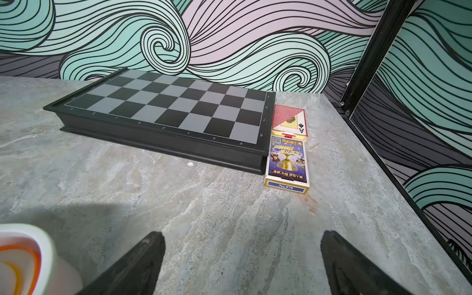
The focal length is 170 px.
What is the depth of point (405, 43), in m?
0.33
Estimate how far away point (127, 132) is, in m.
0.26
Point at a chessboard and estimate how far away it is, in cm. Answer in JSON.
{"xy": [205, 121], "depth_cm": 26.6}
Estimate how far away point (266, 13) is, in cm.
36.3
